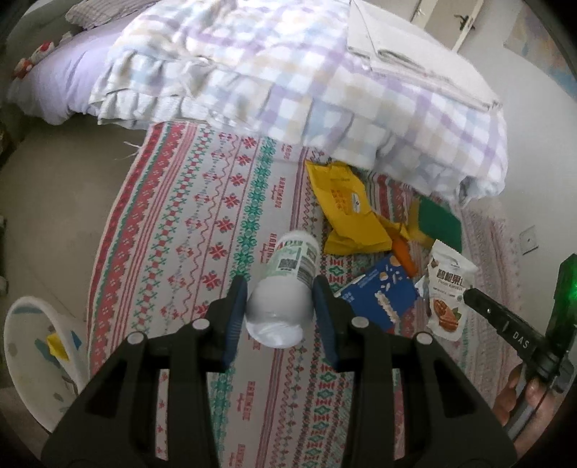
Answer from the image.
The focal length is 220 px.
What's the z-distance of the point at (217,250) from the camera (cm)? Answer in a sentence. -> Along the camera's viewing axis, the point at (217,250) is 19.8 centimetres out.
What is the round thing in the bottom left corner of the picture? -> A white bin or bucket
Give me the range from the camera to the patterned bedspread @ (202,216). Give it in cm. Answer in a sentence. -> The patterned bedspread @ (202,216) is at a depth of 20.9 centimetres.
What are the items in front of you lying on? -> A striped, floral-patterned cloth
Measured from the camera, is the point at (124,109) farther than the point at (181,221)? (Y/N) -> Y
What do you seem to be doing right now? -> I seem to be picking up or putting down a whitish, rounded object on the patterned cloth.
